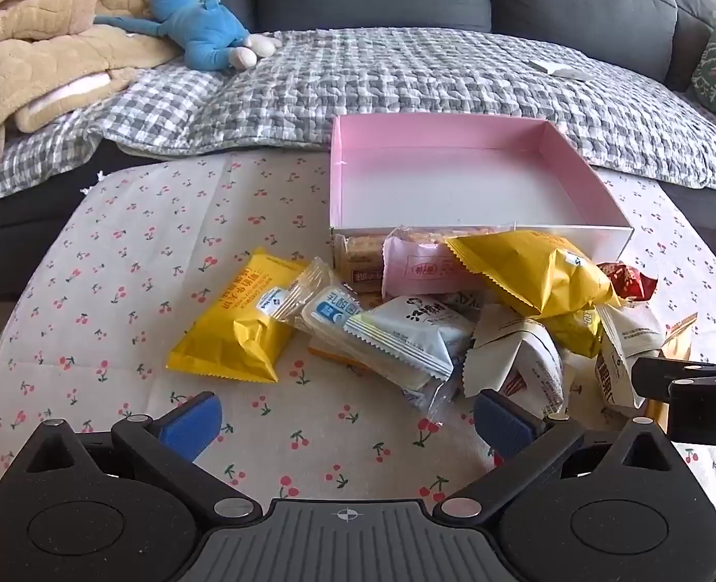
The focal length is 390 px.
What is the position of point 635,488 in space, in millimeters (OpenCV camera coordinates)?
(53, 37, 52)

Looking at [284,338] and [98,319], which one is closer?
[284,338]

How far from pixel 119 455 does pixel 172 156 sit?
1.497 ft

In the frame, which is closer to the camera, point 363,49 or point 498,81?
point 498,81

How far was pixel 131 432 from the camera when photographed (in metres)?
0.08

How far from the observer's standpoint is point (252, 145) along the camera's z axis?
0.44 meters

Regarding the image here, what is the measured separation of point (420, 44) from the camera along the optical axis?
61.9 cm

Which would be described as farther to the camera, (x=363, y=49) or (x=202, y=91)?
(x=363, y=49)

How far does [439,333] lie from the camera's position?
0.654 feet

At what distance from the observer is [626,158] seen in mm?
409

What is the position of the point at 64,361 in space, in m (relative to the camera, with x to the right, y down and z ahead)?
(-0.235, 0.055, 0.242)

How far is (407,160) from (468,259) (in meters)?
0.22

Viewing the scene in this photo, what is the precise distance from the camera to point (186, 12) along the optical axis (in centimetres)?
56.3

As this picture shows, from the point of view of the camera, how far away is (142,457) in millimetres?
69

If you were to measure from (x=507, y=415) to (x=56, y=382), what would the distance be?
1.004 ft

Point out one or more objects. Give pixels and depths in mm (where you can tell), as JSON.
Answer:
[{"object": "blue plush toy", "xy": [203, 29], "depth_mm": 565}, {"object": "cherry-print table", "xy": [139, 232], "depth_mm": 345}, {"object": "beige blanket", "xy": [20, 55]}, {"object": "checked quilt", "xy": [400, 77], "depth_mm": 447}, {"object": "empty pink box", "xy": [452, 133], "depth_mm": 402}, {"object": "pink packet", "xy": [420, 268], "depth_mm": 229}]

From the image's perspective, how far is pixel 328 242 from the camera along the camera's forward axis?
0.33m

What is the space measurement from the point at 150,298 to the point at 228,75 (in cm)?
50.1
